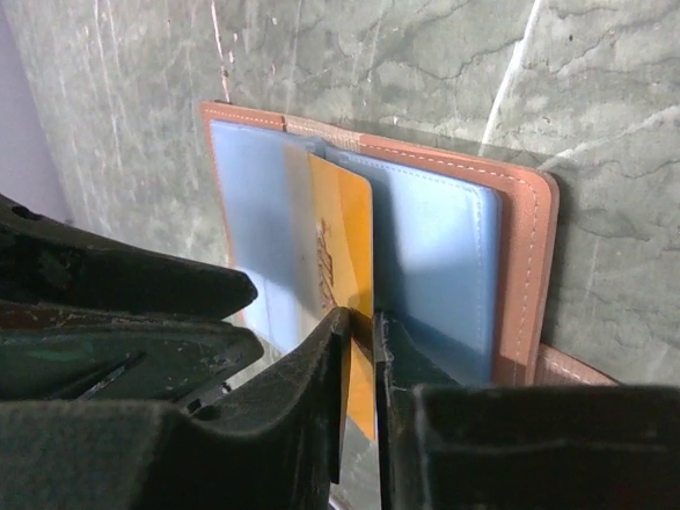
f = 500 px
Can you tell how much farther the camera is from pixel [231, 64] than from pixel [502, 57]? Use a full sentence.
Depth-wise, pixel [231, 64] exceeds pixel [502, 57] by 0.094 m.
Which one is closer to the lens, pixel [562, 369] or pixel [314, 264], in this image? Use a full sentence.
Of pixel [314, 264] and pixel [562, 369], the one nearer the lens is pixel [562, 369].
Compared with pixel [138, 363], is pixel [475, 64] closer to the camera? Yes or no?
Yes.
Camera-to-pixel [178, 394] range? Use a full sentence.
The camera is separated from pixel [178, 394] by 0.168 m.
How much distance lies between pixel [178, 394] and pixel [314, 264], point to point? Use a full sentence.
The real-world distance between pixel [178, 394] and pixel [314, 264] is approximately 0.061 m.
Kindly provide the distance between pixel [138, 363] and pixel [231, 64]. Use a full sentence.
The segment joining pixel [138, 363] and pixel [231, 64] has a length of 0.113 m.
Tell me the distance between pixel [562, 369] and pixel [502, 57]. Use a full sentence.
Measured in 3D, the distance from pixel [562, 369] to pixel [502, 57] is 0.069 m.
